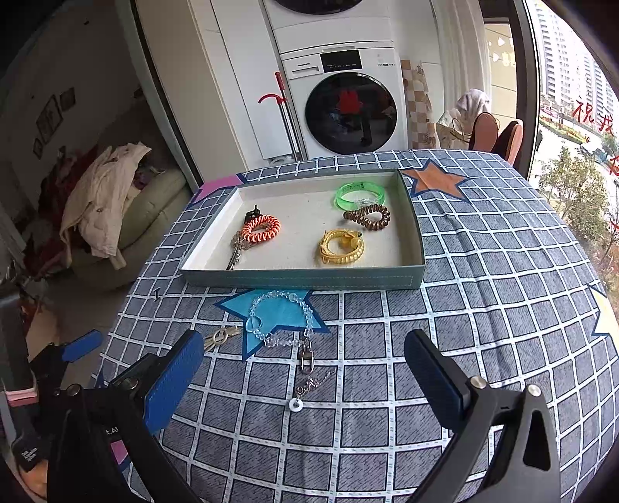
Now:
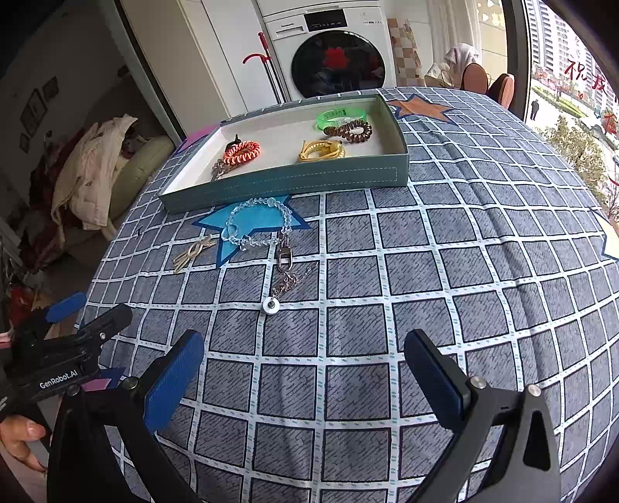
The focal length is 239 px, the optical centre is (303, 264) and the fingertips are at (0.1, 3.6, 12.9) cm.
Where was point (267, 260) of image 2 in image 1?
[290, 361]
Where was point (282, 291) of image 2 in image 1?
[304, 392]
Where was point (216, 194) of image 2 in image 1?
[239, 280]
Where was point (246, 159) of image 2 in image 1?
[266, 239]
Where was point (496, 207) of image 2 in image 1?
[497, 309]
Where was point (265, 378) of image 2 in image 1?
[290, 460]
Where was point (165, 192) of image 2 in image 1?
[186, 266]
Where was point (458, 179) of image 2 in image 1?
[466, 278]
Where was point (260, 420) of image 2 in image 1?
[285, 489]
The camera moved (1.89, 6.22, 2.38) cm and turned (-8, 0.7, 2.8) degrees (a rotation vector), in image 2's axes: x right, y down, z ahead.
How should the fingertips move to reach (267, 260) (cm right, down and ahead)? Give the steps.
Match in image 1: (290, 361)
Lens distortion: too large to triangulate
Depth by eye ≈ 19.1 cm
Right of the camera = (x - centre x) · depth / focal length = (267 - 303) · 19.1 / 239 = -2.9 cm
Down from the camera = (y - centre y) · depth / focal length = (260 - 264) · 19.1 / 239 = -0.3 cm
From the fingertips = (right, down, depth) - fingertips = (-2.9, -0.3, 19.1) - (0.1, 3.6, 12.9) = (-3.0, -3.9, 6.2) cm
Is that point where the fingertips would close? no
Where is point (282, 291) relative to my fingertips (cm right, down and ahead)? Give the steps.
Match in image 1: (304, 392)
Lens distortion: too large to triangulate
Depth by eye ≈ 17.1 cm
Right of the camera = (x - centre x) · depth / focal length = (282 - 303) · 17.1 / 239 = -1.5 cm
Down from the camera = (y - centre y) · depth / focal length = (291 - 264) · 17.1 / 239 = 1.9 cm
From the fingertips = (right, down, depth) - fingertips = (-1.5, 1.9, 17.1) - (0.1, 3.6, 12.9) = (-1.6, -1.7, 4.2) cm
Is that point where the fingertips would close? no
